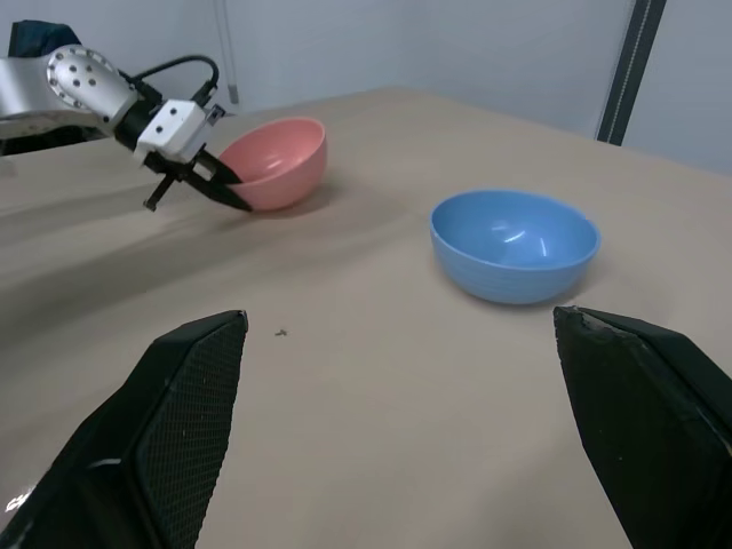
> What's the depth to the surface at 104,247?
Seen from the camera, the surface at 104,247 lies at a depth of 438 mm.
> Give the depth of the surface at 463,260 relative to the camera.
The z-distance from the camera to the surface at 463,260 is 308 mm.
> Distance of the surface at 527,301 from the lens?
The picture puts the surface at 527,301 at a depth of 315 mm.
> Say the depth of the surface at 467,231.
The surface at 467,231 lies at roughly 379 mm from the camera.
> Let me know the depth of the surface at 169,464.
The distance from the camera to the surface at 169,464 is 63 mm.
